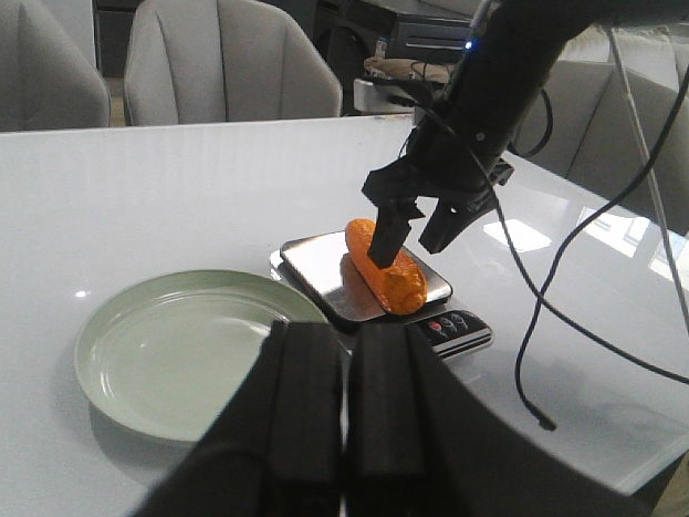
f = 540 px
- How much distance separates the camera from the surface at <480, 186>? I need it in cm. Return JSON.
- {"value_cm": 40.7}
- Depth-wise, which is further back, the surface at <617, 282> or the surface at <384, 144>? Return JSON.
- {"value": "surface at <384, 144>"}
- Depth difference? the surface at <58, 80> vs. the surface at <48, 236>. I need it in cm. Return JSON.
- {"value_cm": 39.5}
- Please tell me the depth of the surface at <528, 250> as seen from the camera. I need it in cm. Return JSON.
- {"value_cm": 71.4}
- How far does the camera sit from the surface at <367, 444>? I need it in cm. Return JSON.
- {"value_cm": 8.0}
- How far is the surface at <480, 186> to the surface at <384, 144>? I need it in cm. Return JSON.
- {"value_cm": 59.0}
